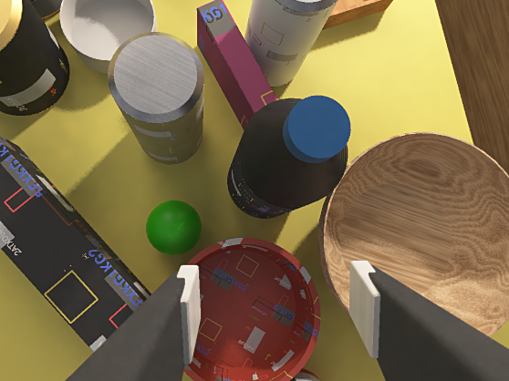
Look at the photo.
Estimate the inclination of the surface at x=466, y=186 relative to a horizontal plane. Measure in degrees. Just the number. 58
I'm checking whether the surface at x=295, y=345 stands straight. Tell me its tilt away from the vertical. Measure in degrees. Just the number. 7
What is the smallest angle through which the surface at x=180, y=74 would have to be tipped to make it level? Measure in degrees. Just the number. 0
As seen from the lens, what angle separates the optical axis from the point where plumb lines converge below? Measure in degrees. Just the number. 10
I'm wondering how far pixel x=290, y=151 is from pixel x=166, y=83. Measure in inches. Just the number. 3
